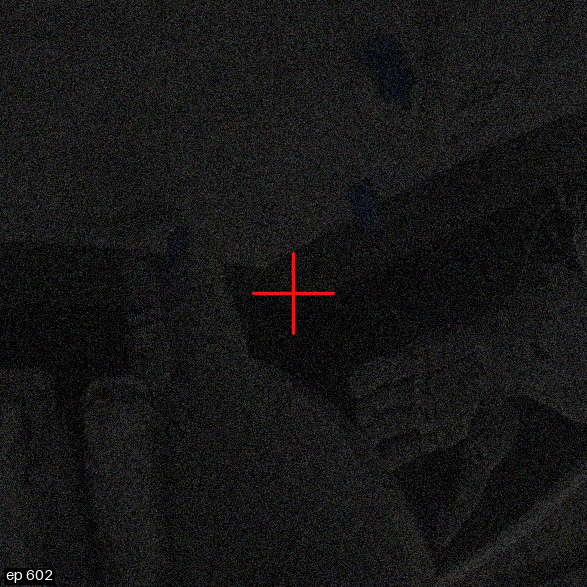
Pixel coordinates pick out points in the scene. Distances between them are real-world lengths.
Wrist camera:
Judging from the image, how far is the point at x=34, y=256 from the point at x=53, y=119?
Approx. 71 millimeters.
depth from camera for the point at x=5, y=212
Approx. 75 millimeters.
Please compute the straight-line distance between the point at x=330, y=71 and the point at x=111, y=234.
Approx. 114 millimeters.
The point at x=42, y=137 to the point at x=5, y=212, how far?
Approx. 34 millimeters.
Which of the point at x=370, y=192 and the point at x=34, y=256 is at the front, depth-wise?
The point at x=34, y=256.
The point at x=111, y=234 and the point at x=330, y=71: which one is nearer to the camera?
The point at x=330, y=71.
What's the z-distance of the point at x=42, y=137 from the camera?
Approx. 65 millimeters.
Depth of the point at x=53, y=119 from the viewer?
Approx. 63 millimeters.
